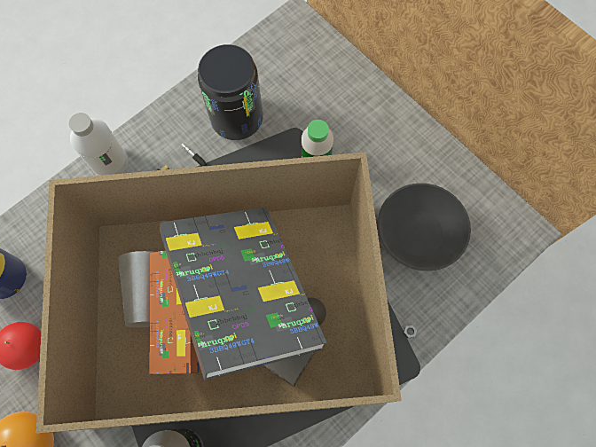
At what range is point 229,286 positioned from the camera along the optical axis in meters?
0.682

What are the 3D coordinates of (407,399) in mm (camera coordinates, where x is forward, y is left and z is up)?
(1477, -282, -454)

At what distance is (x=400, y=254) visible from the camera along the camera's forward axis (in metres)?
0.840

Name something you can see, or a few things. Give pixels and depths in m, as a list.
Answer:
- book (239, 292): 0.680 m
- bottle (97, 145): 0.802 m
- jar (231, 91): 0.780 m

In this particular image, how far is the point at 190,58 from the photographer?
1.808 metres

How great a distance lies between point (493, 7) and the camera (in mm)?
712

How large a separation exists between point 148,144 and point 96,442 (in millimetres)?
451

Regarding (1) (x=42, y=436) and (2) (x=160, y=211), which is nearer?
(1) (x=42, y=436)

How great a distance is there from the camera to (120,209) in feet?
2.648

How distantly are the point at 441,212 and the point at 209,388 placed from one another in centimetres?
42.4

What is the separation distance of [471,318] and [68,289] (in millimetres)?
553

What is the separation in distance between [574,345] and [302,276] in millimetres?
1020

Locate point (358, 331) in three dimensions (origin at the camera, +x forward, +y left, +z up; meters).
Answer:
(0.814, -0.086, -0.154)

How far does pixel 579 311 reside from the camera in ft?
5.077

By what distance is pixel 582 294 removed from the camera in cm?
156.2

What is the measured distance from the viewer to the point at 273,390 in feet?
2.586

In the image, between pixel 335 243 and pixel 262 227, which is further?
pixel 335 243

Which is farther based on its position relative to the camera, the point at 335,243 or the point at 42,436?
the point at 335,243
